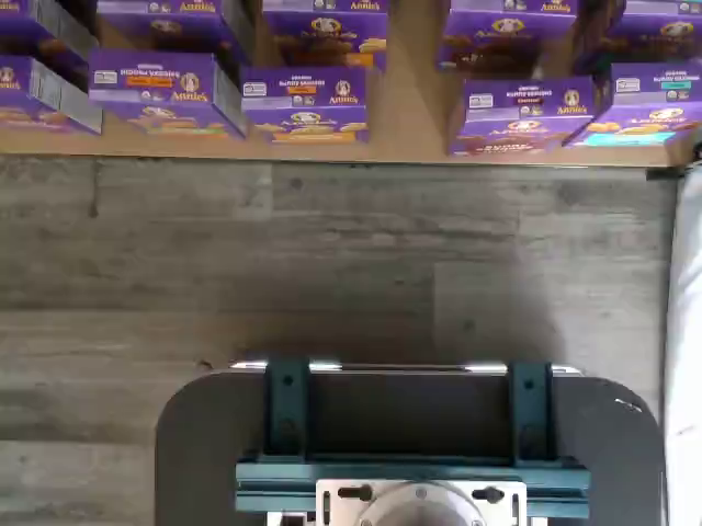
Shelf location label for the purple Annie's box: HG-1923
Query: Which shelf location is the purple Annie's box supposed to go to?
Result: It should go to shelf location HG-1923.
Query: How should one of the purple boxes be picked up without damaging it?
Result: Grip the sides gently
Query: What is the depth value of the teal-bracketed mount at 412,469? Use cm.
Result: 61.9 centimeters
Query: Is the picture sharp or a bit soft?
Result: A bit soft
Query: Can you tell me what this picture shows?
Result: Purple Annie's boxes are lined up on a tan shelf above a grey wood-look floor, with a dark rounded platform carrying teal and silver metal parts in the foreground.
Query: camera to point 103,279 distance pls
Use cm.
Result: 99.0 centimeters
